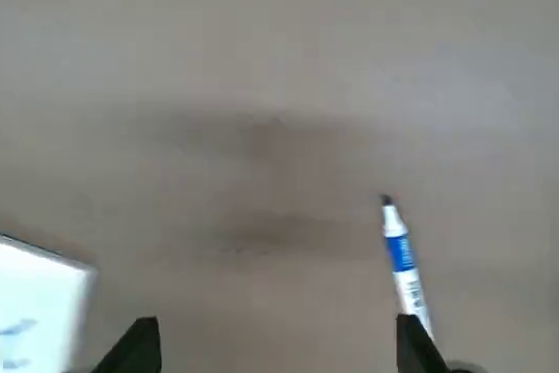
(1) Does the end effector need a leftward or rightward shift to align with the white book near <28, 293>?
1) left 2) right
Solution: 1
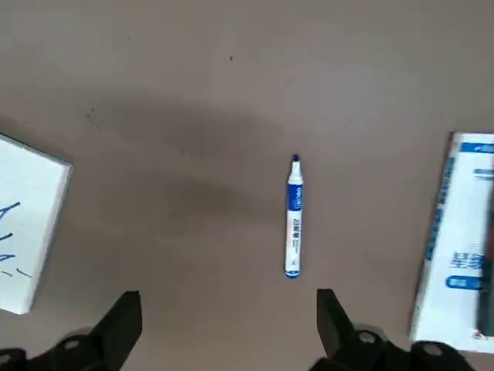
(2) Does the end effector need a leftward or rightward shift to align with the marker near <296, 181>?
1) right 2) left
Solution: 1
